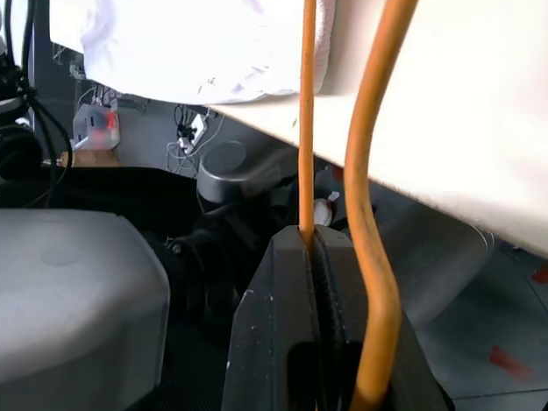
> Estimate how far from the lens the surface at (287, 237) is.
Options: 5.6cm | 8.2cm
8.2cm
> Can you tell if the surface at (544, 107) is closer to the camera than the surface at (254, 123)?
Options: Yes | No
Yes
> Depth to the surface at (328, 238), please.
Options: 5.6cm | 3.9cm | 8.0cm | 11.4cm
8.0cm
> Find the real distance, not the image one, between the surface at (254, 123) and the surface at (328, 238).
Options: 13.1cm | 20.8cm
13.1cm
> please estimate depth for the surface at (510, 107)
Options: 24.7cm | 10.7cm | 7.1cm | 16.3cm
10.7cm
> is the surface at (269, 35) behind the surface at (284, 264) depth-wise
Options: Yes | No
Yes
